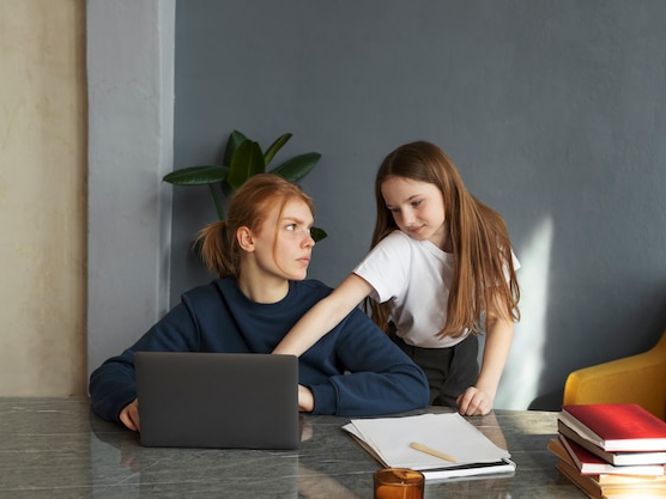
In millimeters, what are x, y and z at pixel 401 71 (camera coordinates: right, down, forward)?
(268, -696, 3370)

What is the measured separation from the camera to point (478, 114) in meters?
3.35

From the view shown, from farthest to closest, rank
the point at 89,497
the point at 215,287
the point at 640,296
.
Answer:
the point at 640,296 > the point at 215,287 > the point at 89,497

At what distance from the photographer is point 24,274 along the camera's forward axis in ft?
11.6

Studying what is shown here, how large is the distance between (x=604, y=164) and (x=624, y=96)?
0.27 meters

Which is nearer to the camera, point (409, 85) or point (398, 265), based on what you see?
point (398, 265)

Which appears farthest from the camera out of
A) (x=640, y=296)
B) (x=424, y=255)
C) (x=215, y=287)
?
(x=640, y=296)

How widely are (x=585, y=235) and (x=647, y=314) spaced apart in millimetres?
380

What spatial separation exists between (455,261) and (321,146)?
1.18m

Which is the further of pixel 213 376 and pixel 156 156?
pixel 156 156

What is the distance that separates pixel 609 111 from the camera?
3.28 meters

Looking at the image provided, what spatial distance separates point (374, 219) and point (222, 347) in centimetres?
151

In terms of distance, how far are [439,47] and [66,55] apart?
57.8 inches

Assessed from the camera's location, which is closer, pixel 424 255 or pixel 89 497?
pixel 89 497

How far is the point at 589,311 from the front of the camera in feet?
11.0

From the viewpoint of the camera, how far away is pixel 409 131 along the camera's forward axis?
11.1 feet

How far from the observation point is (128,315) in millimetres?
3378

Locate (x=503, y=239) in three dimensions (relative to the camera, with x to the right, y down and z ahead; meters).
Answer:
(0.50, -0.03, 2.52)

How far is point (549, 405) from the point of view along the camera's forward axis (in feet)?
11.2

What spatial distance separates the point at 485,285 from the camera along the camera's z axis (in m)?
2.37

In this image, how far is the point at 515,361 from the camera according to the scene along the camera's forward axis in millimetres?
3414

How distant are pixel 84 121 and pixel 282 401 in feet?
7.45

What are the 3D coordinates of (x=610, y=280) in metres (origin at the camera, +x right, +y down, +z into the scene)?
(1.07, 0.12, 3.31)
